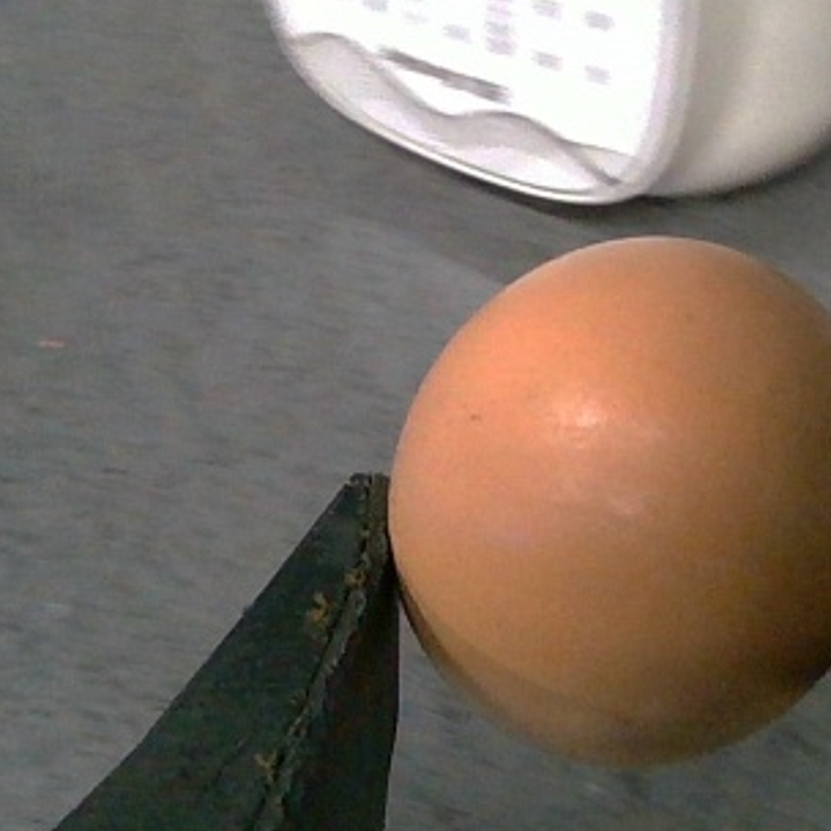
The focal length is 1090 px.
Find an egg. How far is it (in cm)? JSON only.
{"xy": [646, 482], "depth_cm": 7.5}
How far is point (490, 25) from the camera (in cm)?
29.7
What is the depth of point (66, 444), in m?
0.302
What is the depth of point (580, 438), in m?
0.076
